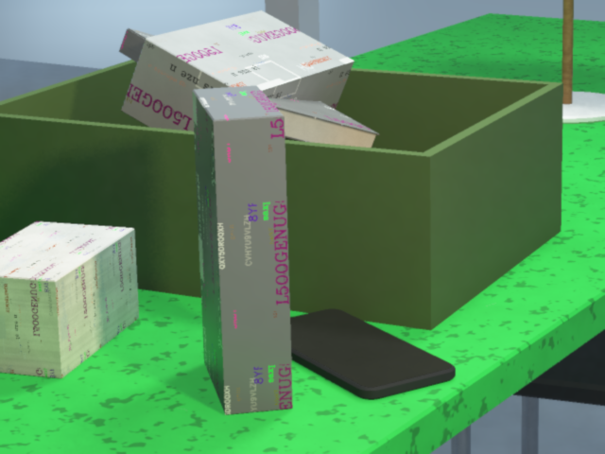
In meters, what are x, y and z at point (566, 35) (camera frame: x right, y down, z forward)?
(0.271, -0.196, 1.808)

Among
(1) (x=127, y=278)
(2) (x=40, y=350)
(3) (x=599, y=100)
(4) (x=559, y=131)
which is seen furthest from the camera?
(3) (x=599, y=100)

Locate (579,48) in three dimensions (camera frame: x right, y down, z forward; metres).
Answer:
(0.343, -0.220, 2.178)

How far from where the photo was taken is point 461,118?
1410 mm

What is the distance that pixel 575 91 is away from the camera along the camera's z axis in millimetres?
1930

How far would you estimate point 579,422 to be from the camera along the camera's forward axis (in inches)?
137.05

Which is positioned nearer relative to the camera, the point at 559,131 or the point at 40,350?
the point at 40,350

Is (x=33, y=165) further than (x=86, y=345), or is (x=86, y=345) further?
(x=33, y=165)

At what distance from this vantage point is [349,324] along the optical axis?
1.174 m

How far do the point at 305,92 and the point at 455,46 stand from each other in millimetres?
885

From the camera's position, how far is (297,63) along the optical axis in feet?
4.461

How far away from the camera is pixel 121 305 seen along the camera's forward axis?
1192 millimetres

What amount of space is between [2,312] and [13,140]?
8.97 inches

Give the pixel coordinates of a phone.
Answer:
[363, 356]

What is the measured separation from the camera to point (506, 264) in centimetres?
129.9

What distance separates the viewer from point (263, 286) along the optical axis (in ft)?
3.376

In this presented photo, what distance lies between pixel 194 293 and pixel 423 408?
26.9cm

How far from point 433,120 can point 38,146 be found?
12.84 inches
